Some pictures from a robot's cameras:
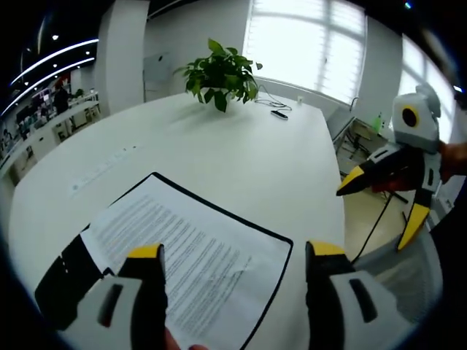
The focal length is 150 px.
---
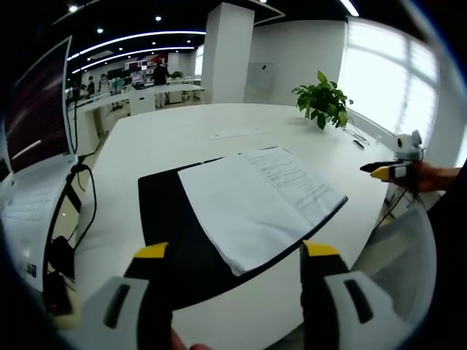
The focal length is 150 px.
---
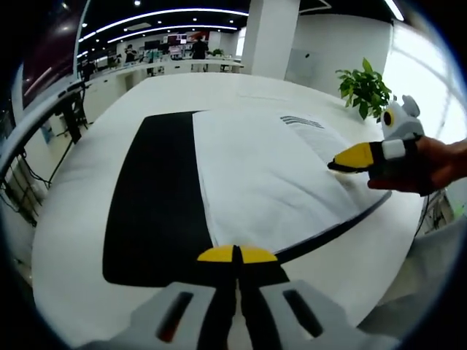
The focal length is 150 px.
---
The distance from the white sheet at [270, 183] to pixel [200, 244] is 0.103 m.
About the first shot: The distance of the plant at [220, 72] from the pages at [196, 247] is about 0.684 m.
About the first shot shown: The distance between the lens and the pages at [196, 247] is 0.194 m.
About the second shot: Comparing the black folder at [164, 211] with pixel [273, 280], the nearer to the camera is pixel [273, 280].
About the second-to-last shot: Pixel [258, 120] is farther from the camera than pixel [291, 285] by 0.633 m.
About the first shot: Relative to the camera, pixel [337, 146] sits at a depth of 1.655 m.
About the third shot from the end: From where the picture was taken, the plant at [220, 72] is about 0.580 m away.
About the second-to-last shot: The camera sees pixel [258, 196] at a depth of 0.334 m.
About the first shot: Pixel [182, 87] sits 2.407 m from the camera.
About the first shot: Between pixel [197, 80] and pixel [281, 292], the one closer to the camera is pixel [281, 292].
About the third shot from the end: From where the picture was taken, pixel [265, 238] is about 0.216 m away.
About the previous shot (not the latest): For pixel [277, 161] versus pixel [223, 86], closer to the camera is pixel [277, 161].
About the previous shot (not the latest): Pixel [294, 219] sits 0.287 m from the camera.
